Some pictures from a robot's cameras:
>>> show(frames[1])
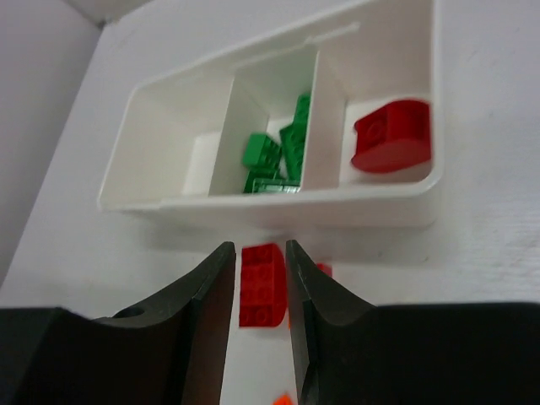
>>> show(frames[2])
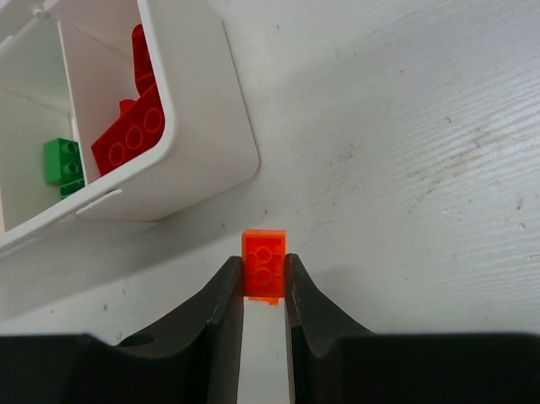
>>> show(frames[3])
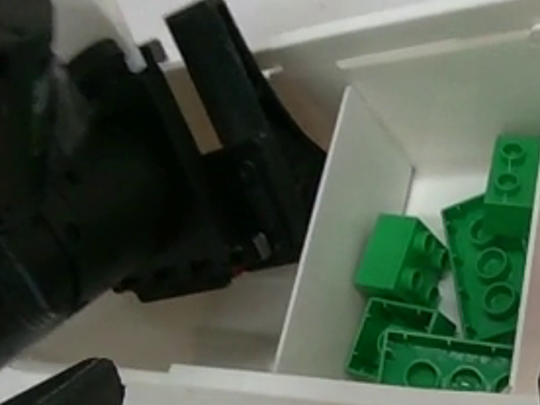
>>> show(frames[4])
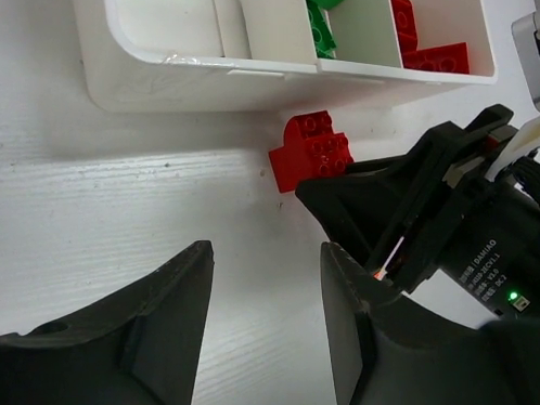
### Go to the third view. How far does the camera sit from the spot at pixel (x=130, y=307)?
The camera is 358 millimetres from the spot at pixel (x=130, y=307).

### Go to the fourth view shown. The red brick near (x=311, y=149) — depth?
271 millimetres, roughly.

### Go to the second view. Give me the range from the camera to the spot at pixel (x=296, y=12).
The camera is 242 millimetres from the spot at pixel (x=296, y=12).

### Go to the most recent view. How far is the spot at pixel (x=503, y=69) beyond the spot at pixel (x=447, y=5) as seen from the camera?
I'd say 198 millimetres.

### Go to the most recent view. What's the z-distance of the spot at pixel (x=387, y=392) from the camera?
Around 64 millimetres.

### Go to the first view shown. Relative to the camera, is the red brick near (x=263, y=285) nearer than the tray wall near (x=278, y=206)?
nope

